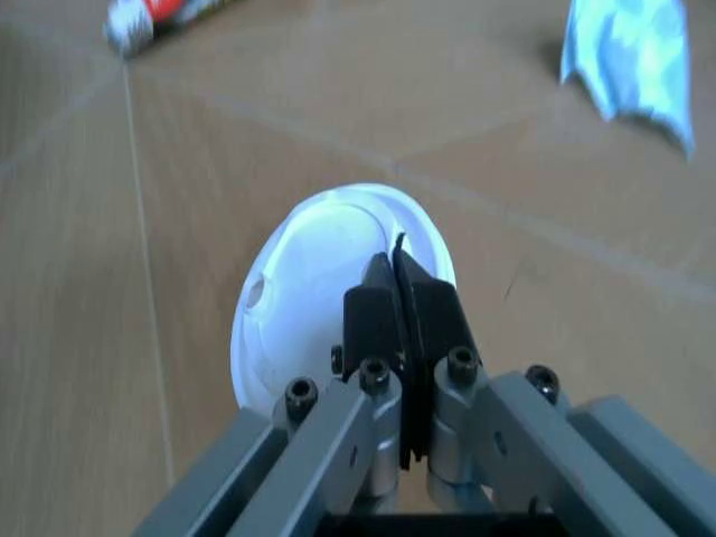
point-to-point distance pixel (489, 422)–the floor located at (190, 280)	0.161m
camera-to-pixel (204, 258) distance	0.196m
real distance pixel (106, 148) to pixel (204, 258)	0.101m
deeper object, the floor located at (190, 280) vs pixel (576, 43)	Pixel (576, 43)
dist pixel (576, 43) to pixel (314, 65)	0.200m
